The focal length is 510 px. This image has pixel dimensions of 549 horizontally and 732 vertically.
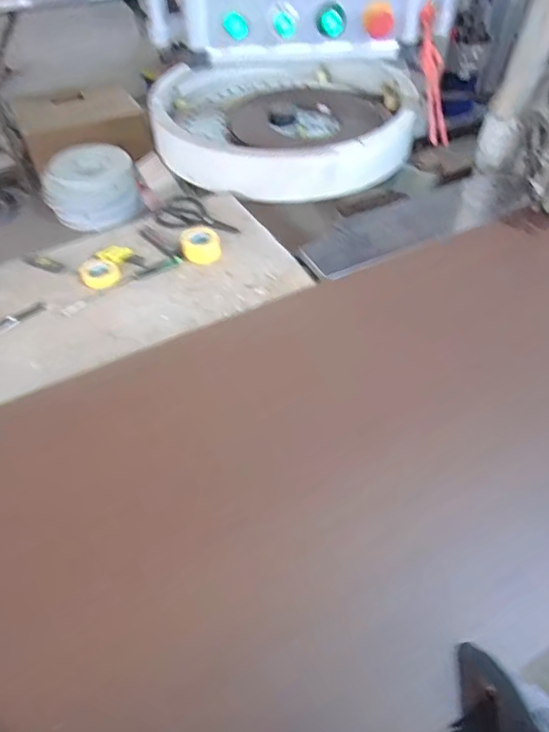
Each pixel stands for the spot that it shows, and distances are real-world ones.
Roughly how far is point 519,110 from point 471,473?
103.0 centimetres

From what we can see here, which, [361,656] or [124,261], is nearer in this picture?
[361,656]

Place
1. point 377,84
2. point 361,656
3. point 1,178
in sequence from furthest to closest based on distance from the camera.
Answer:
point 1,178
point 377,84
point 361,656

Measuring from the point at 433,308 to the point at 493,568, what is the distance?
81.2 centimetres

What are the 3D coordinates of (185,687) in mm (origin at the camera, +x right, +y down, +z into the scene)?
(-98, 352, 558)

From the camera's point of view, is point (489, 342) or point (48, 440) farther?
point (489, 342)

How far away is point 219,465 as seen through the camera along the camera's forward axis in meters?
0.689

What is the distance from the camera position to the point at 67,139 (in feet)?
8.311

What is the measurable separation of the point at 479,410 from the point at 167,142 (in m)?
1.155

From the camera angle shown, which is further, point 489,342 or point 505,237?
point 489,342

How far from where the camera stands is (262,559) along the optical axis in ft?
2.146

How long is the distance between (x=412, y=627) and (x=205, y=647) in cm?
25.8

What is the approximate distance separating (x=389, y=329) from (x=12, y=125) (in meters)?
2.122

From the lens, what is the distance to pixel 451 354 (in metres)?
1.528

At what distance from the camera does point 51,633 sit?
1.801ft

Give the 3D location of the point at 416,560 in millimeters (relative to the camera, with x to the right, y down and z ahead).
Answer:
(434, 593, 1555)

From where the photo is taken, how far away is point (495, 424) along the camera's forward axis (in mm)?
1566

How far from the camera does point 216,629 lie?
23.71 inches

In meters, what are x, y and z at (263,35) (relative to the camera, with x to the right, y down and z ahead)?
(-0.016, -0.493, 0.760)

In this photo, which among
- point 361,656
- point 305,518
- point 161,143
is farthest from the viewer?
point 161,143

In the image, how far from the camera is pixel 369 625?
631 mm

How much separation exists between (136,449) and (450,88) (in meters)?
2.522

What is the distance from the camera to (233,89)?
144.2 centimetres
